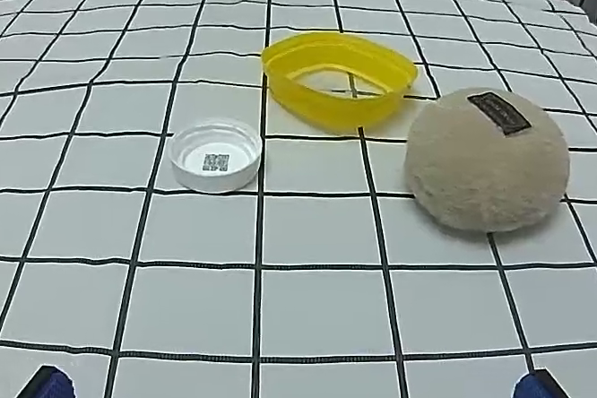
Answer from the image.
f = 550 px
Q1. From the camera's view, a person staring at the small white cap at <216, 155> hears 'look at the beige plush ball'. Which way do they turn, left or right?
A. right
B. left
A1. A.

Q2. Split the photo with one vertical cut so the beige plush ball and the small white cap at <216, 155> land in different parts: is the beige plush ball in the left or right part?
A. right
B. left
A2. A.

